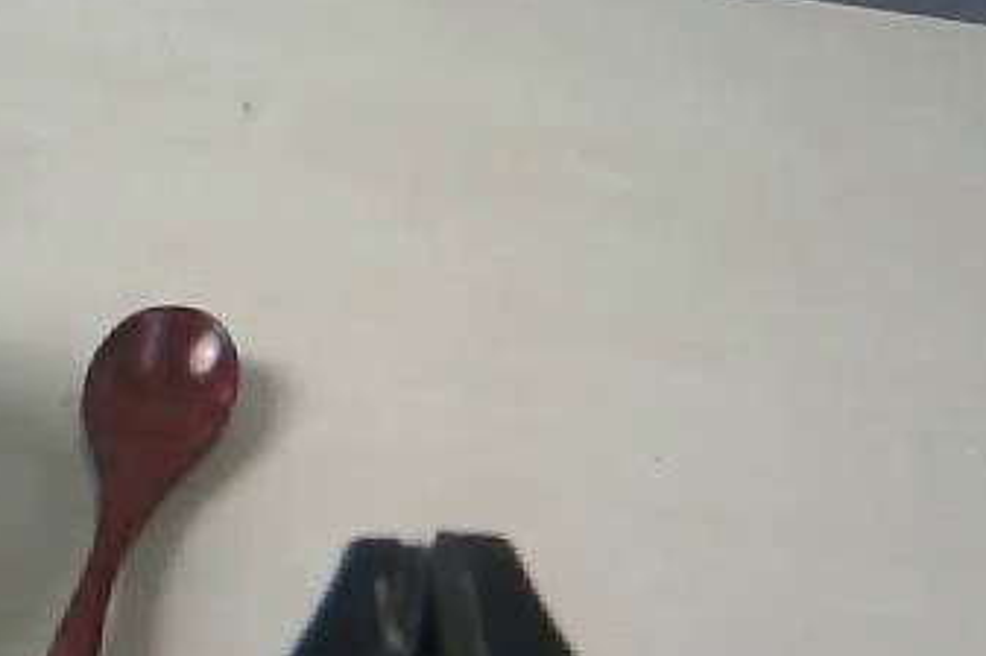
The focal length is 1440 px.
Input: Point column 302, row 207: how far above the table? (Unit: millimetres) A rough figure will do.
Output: Approximately 0 millimeters.
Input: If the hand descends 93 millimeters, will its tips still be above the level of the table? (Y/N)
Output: Y.
